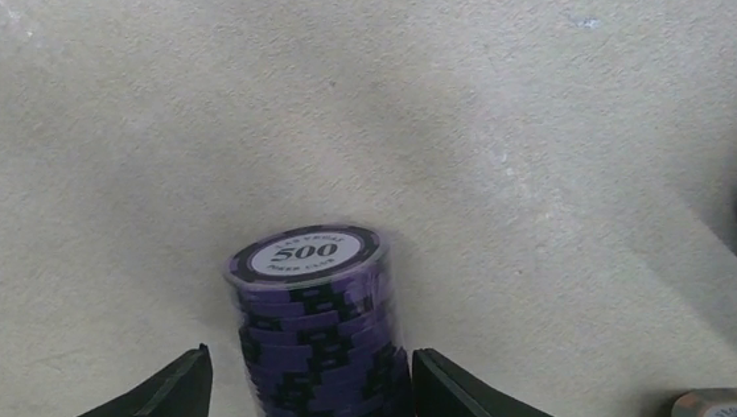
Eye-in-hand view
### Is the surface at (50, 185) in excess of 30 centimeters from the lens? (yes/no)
No.

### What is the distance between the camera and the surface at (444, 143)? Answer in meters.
0.148 meters.

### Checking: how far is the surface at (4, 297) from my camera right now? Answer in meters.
0.160 meters.

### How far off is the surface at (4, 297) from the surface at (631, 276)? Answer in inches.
7.0 inches.

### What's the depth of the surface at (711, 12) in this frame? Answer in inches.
5.5 inches.

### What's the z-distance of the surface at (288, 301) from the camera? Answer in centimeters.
11.8 centimeters.

